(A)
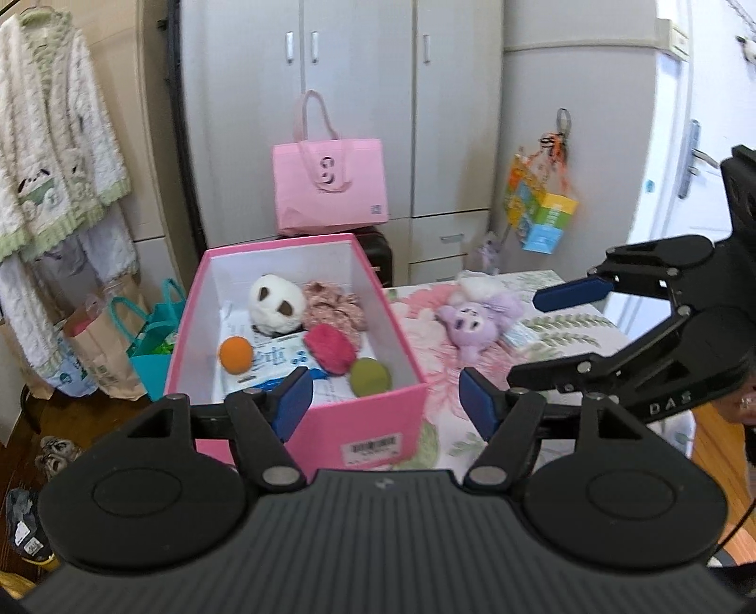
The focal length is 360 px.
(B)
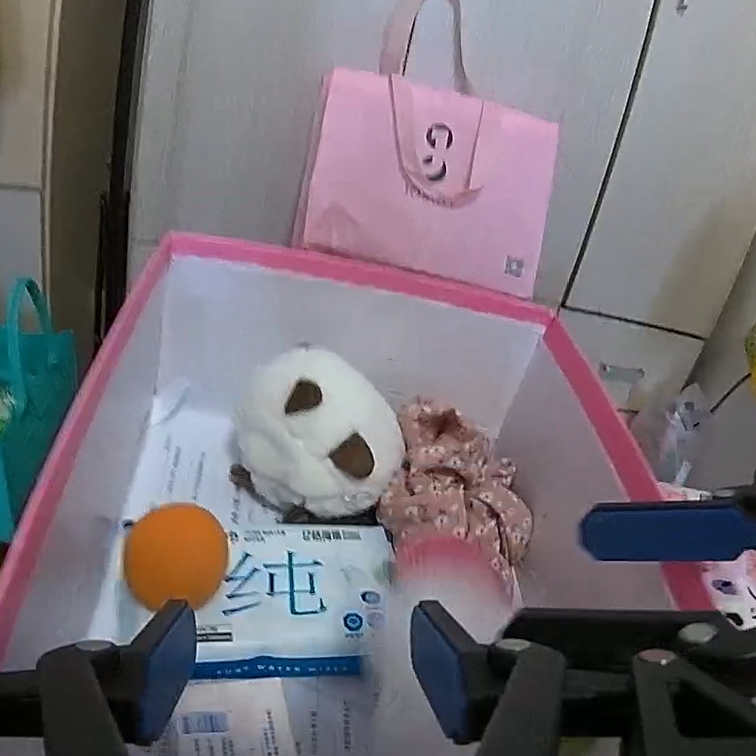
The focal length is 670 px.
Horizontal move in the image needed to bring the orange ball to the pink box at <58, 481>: left.
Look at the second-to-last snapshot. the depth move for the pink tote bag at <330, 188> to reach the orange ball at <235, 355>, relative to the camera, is closer
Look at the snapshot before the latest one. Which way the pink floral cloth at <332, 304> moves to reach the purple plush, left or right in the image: right.
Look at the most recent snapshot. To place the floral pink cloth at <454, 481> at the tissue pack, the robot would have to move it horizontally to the left in the image.
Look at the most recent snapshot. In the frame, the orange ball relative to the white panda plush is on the left.
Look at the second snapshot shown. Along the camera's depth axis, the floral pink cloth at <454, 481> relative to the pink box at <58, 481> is farther.
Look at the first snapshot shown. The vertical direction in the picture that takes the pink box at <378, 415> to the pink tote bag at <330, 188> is up.
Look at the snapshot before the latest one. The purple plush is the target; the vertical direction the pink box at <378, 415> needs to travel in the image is up.
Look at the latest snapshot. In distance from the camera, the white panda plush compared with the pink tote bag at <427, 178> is closer.
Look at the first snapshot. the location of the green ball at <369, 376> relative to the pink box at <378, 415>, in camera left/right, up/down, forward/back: 0.4 in to the left, 0.1 in up and 4.6 in forward
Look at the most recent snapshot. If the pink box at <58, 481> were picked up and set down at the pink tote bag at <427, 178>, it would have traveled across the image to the right.
